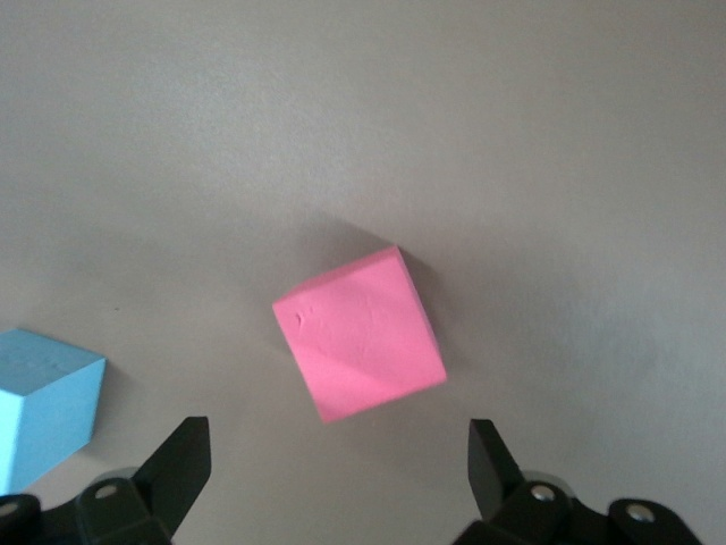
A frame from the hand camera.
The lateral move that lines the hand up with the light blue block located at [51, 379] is 155 mm to the left.
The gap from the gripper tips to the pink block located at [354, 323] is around 51 mm.
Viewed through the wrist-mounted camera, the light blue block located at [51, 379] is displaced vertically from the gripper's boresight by 3 mm up.
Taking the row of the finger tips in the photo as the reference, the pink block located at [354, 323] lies above it.
